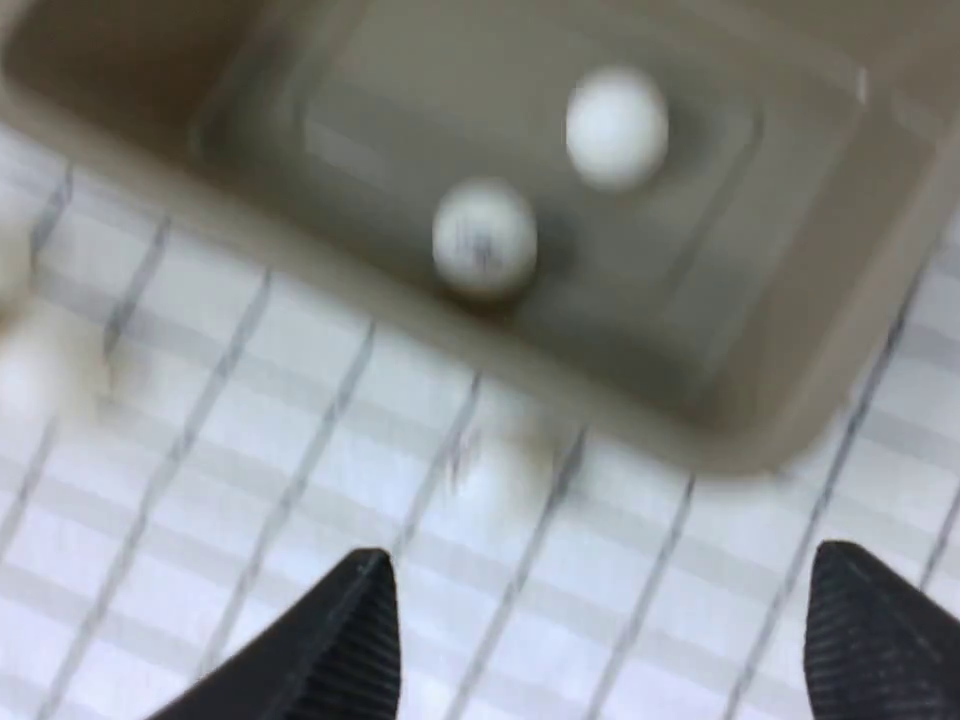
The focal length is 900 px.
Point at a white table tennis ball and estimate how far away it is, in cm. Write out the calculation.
Pixel: (616, 118)
Edges: (565, 129), (668, 129)
Apparent size = 668 − 565 = 103 px
Real size ≈ 4.0 cm
Distance from the camera = focal length × real size ÷ apparent size = 900 × 4.0 ÷ 103 = 35.0 cm
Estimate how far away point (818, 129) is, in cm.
37.2
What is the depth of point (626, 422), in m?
0.269
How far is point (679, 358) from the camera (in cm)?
35.9
